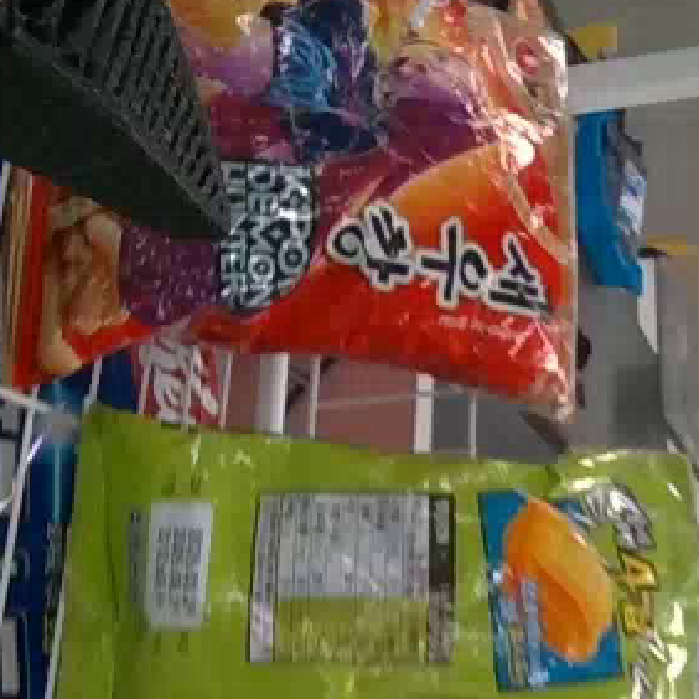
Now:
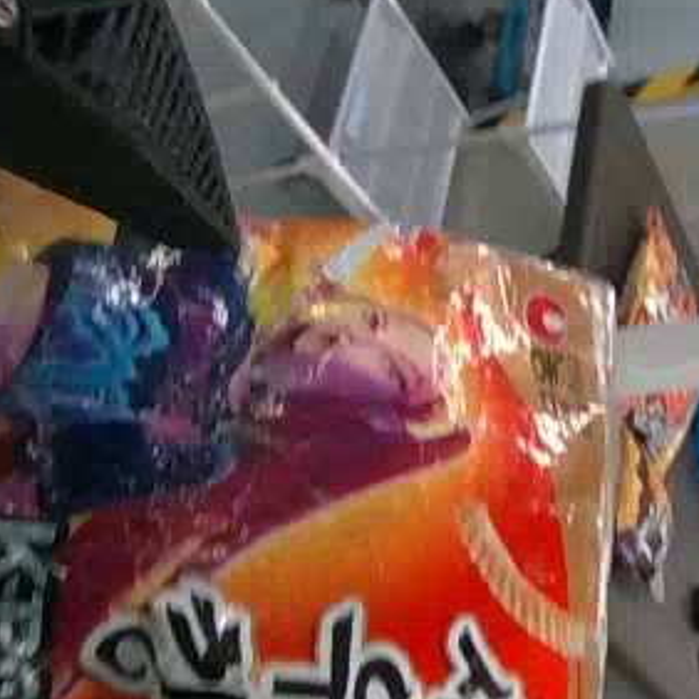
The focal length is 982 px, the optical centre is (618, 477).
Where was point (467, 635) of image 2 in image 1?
[511, 243]
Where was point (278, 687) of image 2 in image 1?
[424, 262]
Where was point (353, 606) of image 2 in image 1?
[455, 221]
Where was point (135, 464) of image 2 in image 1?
[340, 138]
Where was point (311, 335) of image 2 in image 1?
[409, 64]
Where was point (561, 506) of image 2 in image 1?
[549, 176]
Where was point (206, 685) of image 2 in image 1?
[390, 259]
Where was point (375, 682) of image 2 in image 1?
[469, 264]
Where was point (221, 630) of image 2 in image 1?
[395, 229]
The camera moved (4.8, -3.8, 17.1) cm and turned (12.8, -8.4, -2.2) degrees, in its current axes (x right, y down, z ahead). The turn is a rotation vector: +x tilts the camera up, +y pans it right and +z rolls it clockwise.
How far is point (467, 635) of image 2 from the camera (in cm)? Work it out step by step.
In image 1: (511, 243)
Lens distortion: small
Without the rotation = (511, 243) rotated by (-12.8, 8.4, 2.2) degrees = (662, 466)
Shift in x = 662 - 467 = 195 px
Pixels from centre = 662 - 618 = 44 px
Depth = (focal length * move right - pixels from centre * move ahead) / shift = (982 * 4.8 - 44 * 17.1) / 195 = (4713.6 - 752.4) / 195 = 3961.2 / 195 = 20.3 cm
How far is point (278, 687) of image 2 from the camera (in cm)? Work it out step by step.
In image 1: (424, 262)
Lens distortion: small
Without the rotation = (424, 262) rotated by (-12.8, 8.4, 2.2) degrees = (578, 483)
Shift in x = 578 - 278 = 300 px
Pixels from centre = 578 - 618 = -40 px
Depth = (focal length * move right - pixels from centre * move ahead) / shift = (982 * 4.8 - (-40) * 17.1) / 300 = (4713.6 - (-684)) / 300 = 5397.6 / 300 = 18.0 cm
